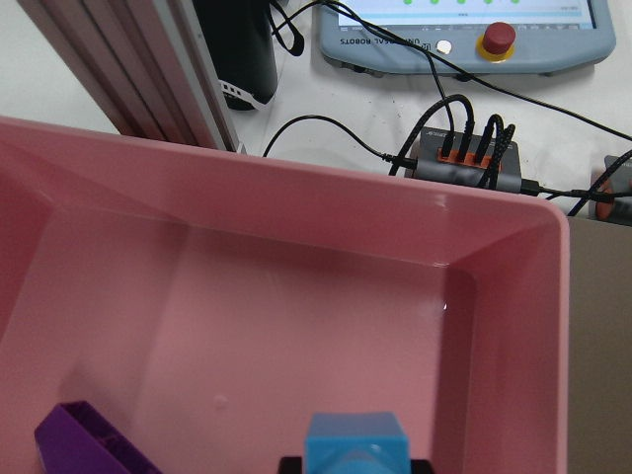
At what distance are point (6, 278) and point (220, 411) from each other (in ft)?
0.538

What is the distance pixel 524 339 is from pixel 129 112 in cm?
24.0

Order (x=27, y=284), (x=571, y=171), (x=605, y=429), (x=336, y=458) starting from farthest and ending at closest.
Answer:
(x=571, y=171)
(x=27, y=284)
(x=605, y=429)
(x=336, y=458)

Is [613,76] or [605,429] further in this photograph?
[613,76]

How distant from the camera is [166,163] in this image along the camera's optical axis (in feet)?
0.792

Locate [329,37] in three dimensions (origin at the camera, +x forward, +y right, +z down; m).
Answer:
(0.470, 0.012, -0.204)

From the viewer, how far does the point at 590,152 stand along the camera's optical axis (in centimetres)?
45.5

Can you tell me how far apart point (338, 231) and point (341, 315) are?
0.185 ft

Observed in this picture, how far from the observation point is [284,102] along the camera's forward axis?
1.583 feet

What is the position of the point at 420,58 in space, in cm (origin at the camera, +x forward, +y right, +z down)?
(45.5, 10.3, -17.6)

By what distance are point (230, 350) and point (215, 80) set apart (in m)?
0.164

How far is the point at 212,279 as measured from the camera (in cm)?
30.8

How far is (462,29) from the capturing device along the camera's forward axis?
46.9 cm

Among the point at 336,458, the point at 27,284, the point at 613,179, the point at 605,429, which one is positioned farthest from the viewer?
the point at 613,179

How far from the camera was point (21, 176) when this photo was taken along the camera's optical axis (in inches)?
11.35

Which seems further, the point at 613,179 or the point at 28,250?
the point at 613,179

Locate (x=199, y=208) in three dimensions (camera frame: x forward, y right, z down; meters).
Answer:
(0.293, -0.075, -0.017)

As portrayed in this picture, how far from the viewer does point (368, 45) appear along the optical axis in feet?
1.520

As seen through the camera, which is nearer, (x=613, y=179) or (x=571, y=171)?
(x=613, y=179)

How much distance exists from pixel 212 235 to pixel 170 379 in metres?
0.098

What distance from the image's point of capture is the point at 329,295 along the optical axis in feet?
0.994

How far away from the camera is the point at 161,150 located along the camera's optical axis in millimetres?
230

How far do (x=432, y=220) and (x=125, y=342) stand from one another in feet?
0.679
